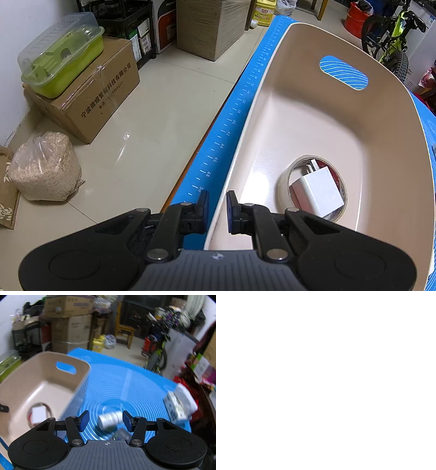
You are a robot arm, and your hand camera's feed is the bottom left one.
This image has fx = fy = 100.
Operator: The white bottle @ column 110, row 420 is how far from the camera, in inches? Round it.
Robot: 9in
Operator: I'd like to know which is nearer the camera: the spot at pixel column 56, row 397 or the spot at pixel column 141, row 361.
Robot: the spot at pixel column 56, row 397
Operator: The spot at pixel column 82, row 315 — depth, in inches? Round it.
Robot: 31in
